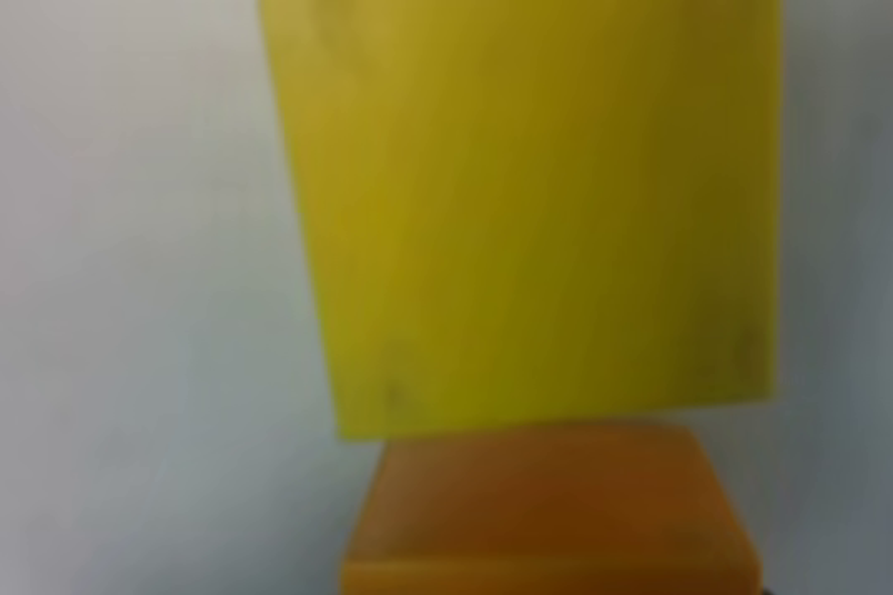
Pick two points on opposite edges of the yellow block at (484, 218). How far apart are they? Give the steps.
Real span ≈ 4.4 cm
Endpoints: (303, 218), (775, 218)
Apparent span = 775 - 303 = 472 px
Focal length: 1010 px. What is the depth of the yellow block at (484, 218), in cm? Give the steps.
Distance from the camera = focal length * real span / apparent span = 1010 * 4.4 / 472 = 9.4 cm
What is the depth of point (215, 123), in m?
0.117
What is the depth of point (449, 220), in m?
0.093
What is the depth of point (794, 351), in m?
0.131
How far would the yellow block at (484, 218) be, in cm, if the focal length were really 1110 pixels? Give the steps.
Distance from the camera = focal length * real span / apparent span = 1110 * 4.4 / 472 = 10.3 cm
